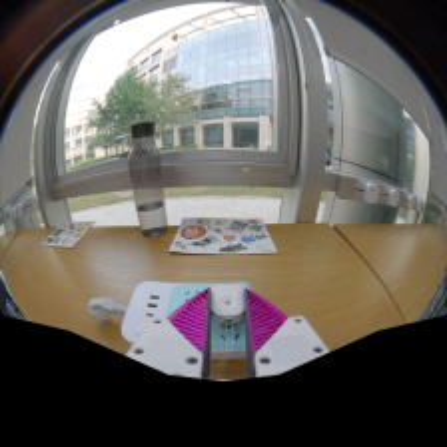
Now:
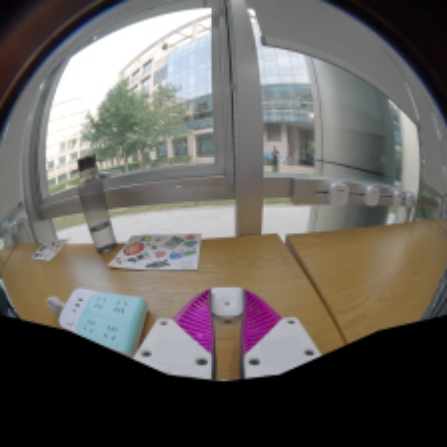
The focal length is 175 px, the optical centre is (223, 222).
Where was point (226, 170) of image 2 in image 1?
[289, 160]
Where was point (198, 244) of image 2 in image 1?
[264, 229]
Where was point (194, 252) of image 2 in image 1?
[265, 236]
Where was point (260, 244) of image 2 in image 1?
[319, 231]
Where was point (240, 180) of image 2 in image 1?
[306, 171]
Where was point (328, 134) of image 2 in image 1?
[347, 135]
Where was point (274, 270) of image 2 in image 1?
[339, 253]
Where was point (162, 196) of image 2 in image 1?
[223, 178]
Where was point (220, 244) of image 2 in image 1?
[284, 229]
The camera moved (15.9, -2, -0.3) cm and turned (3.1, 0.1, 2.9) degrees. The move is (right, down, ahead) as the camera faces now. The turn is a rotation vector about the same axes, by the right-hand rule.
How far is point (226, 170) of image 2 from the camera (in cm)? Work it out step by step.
Match in image 1: (289, 160)
Lens distortion: too large to triangulate
Depth by eye ≈ 43.5 cm
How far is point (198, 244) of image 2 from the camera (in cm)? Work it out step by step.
Match in image 1: (264, 229)
Lens distortion: small
Corrected for the turn = (264, 229) rotated by (-3.1, -0.1, -2.9) degrees = (264, 236)
Disparity in x = 264 - 198 = 66 px
Pixels from centre = 264 - 223 = 41 px
Depth = (focal length · move right - pixels from centre · move ahead) / disparity = (175 · 15.9 - 41 · (-0.3)) / 66 = (2782.5 - (-12.3)) / 66 = 2794.8 / 66 = 42.3 cm
